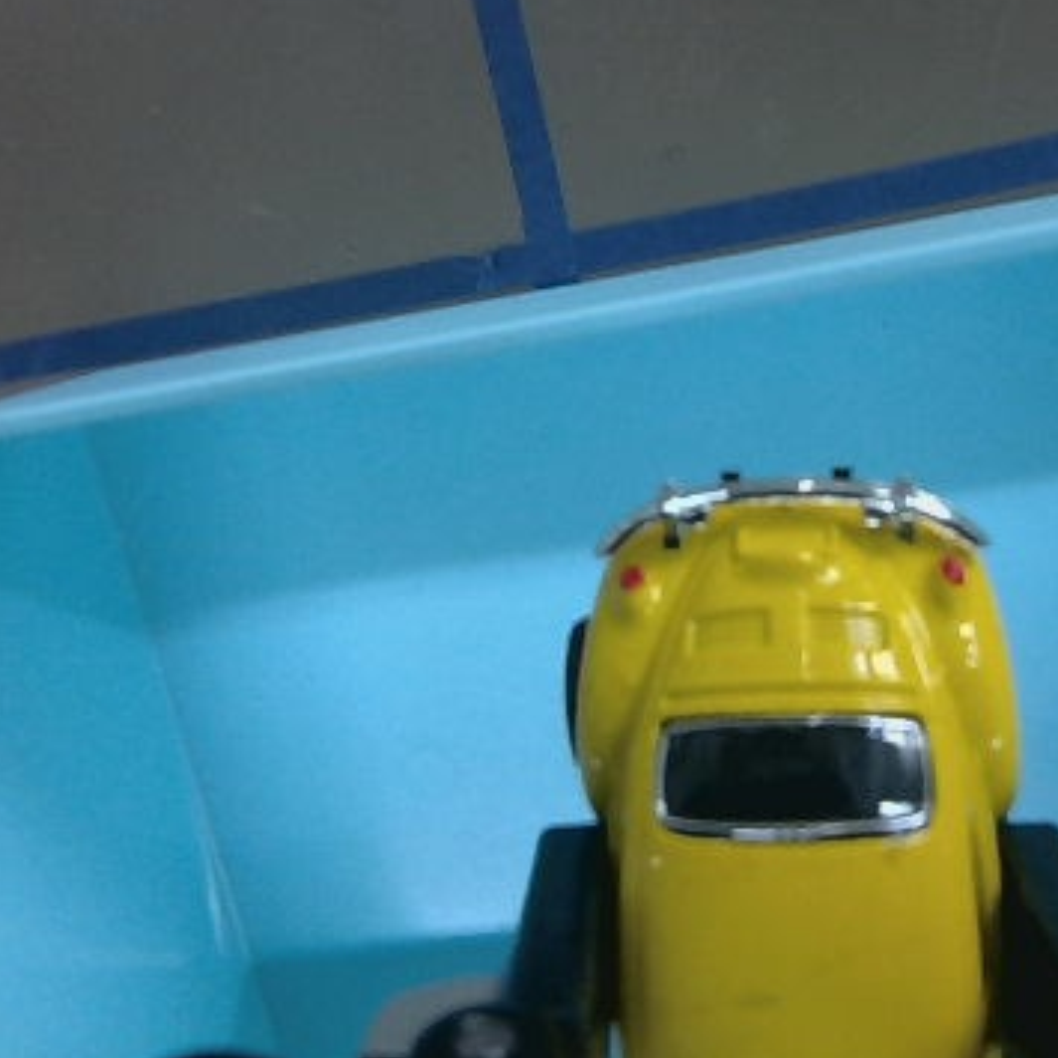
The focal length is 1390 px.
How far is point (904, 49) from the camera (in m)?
0.292
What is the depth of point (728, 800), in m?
0.135
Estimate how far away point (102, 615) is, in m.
0.327
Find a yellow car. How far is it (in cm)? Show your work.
Position in the image: (794, 695)
Edges: (591, 797), (1011, 797)
Apparent span = 1011 - 591 = 420 px
Actual span ≈ 4.5 cm
Distance from the camera = focal length · actual span / apparent span = 1390 · 4.5 / 420 = 14.9 cm
